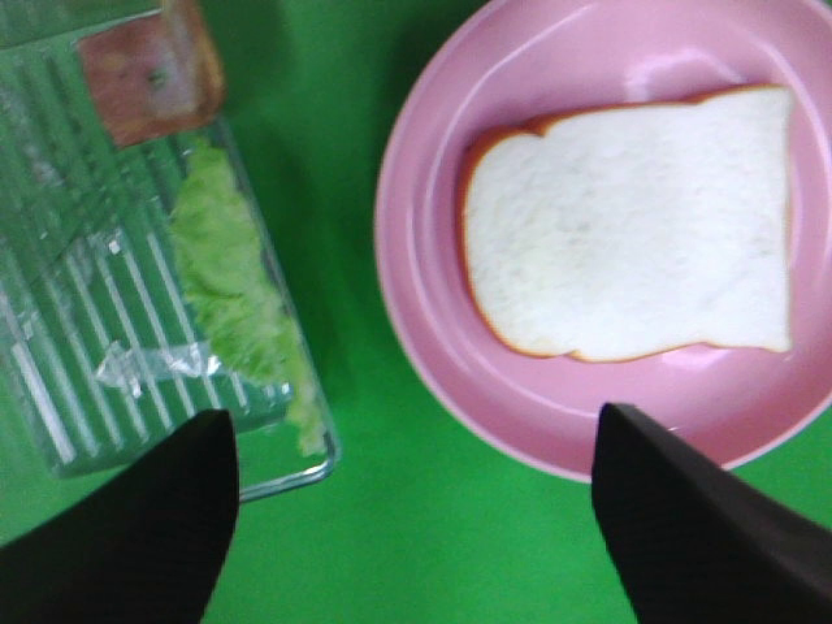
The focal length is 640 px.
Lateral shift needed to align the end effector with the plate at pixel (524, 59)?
1.8in right

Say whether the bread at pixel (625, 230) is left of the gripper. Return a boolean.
false

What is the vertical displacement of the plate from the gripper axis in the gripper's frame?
2.6in up

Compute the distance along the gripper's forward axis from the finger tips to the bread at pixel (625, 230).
~5.3in

